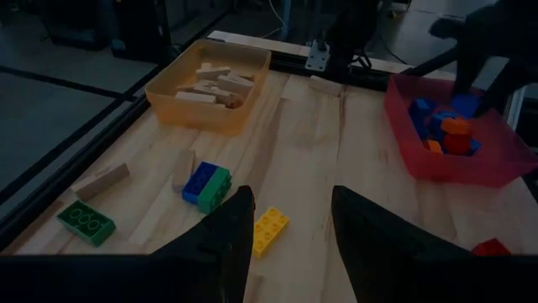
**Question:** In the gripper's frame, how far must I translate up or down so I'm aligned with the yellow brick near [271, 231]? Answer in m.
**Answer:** Down: 0.161 metres.

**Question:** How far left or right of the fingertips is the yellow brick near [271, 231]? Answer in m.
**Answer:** Left: 0.011 metres.

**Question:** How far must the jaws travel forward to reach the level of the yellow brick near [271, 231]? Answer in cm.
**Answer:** ~20.3 centimetres.

